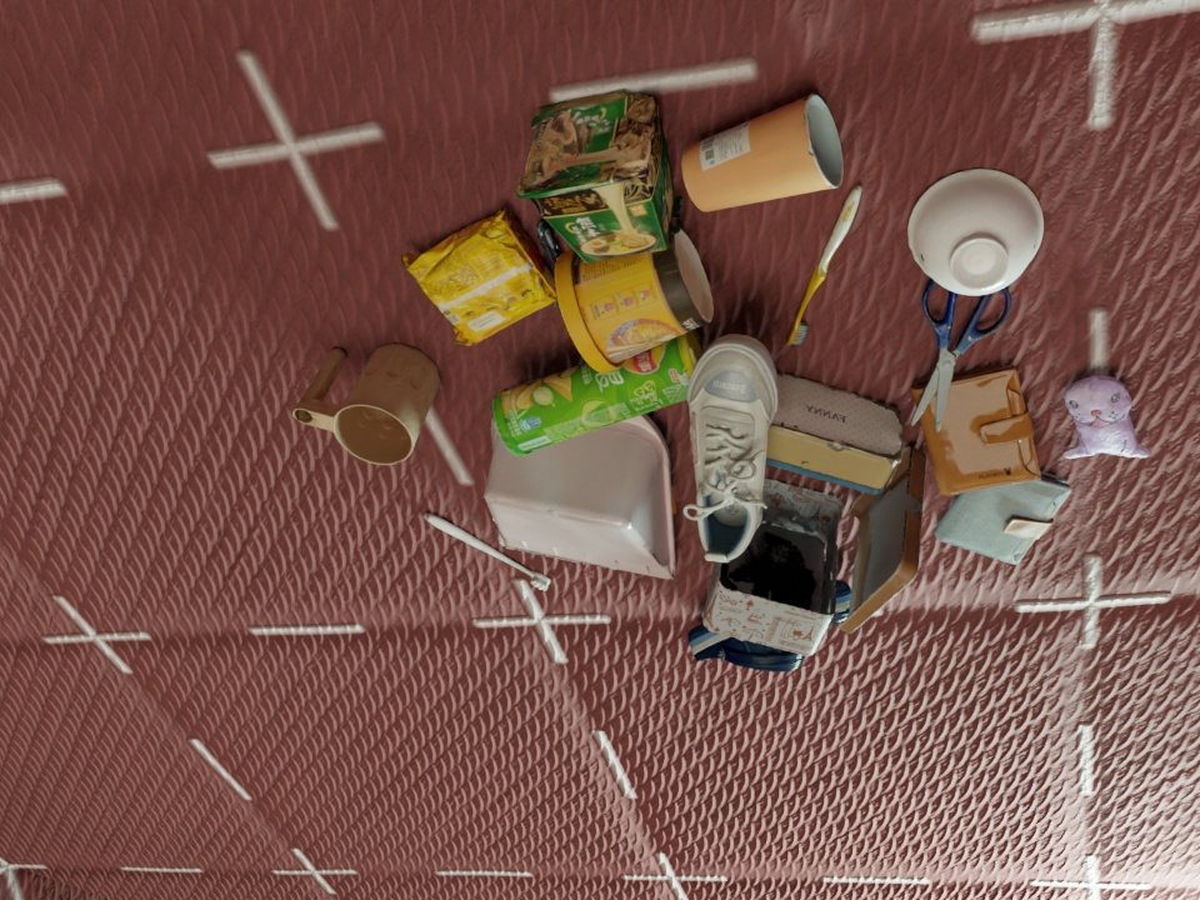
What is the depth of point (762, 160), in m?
0.930
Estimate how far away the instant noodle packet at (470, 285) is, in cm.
111.1
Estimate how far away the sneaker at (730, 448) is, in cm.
109.0
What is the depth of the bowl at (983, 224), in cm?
99.7
